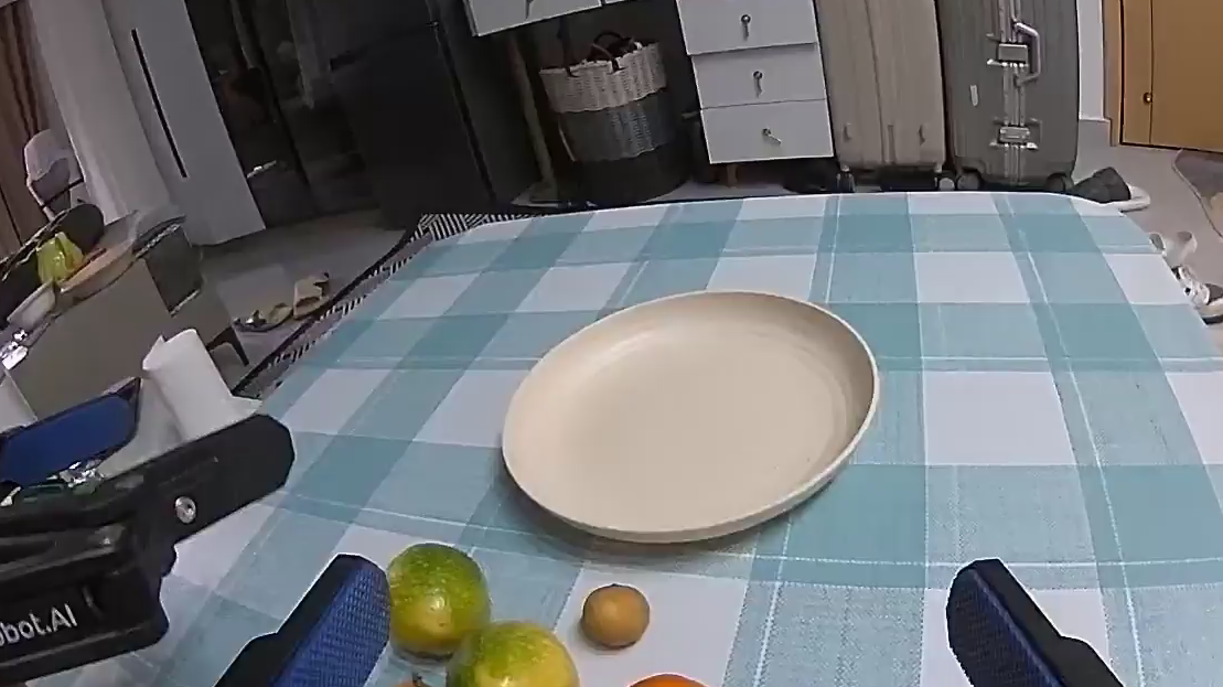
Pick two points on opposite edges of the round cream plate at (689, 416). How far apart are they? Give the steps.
Real span: about 19.4 cm
Edge pixels: (507, 463), (876, 371)
Span in pixels = sqrt((876 - 507)^2 + (463 - 371)^2) = 380 px
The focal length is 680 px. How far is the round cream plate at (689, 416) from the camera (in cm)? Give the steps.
Distance = focal length * real span / span in pixels = 680 * 19.4 / 380 = 34.7 cm
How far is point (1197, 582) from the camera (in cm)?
21.1
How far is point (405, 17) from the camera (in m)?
1.717
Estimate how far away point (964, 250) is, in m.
0.464
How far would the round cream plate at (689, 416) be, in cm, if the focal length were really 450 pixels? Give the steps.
Distance = focal length * real span / span in pixels = 450 * 19.4 / 380 = 23.0 cm
